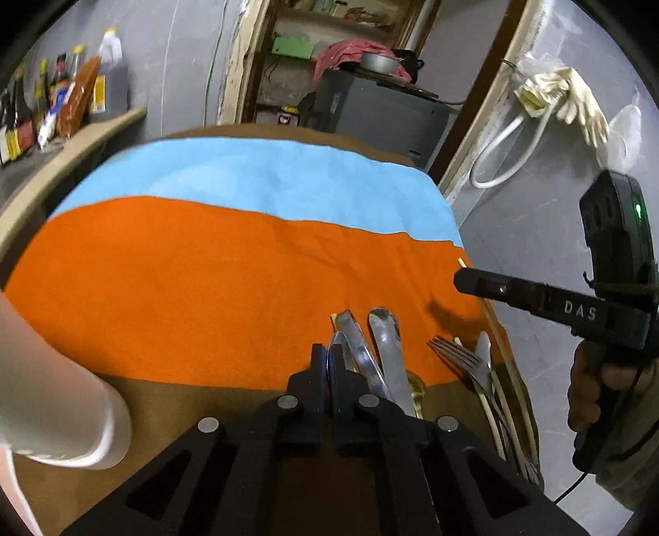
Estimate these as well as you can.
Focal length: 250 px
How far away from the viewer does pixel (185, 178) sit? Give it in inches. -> 8.1 in
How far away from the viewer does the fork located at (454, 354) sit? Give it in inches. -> 7.0 in
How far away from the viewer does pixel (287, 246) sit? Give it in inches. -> 7.9 in
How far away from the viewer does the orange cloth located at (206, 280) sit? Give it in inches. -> 6.3 in
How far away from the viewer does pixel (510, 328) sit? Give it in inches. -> 24.0 in
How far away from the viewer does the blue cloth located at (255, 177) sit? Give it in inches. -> 9.5 in
